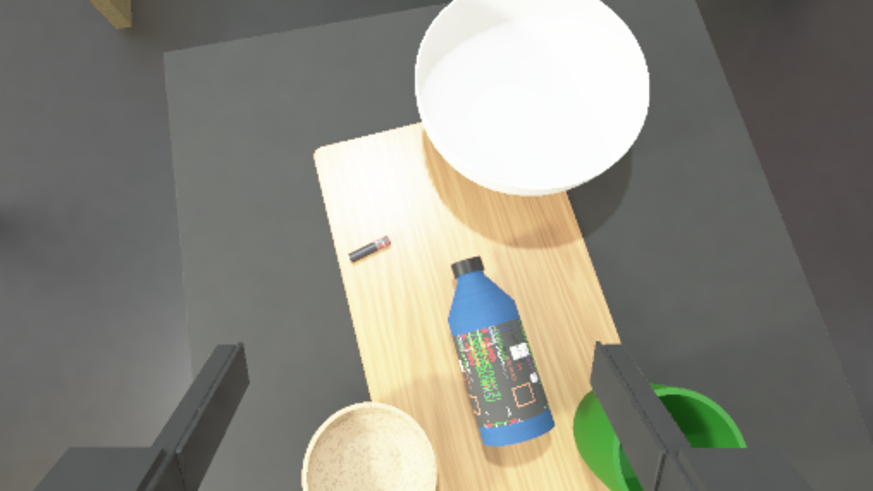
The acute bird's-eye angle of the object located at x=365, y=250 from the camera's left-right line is 27 deg.
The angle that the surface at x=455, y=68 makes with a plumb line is 45 deg.
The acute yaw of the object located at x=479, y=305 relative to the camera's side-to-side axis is 74 deg.
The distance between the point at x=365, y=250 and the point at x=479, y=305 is 0.129 m.
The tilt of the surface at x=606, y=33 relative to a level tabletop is 81 deg.
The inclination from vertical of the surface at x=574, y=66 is 43 deg.
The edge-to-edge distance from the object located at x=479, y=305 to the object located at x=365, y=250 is 0.066 m.
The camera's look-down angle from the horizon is 79 deg.
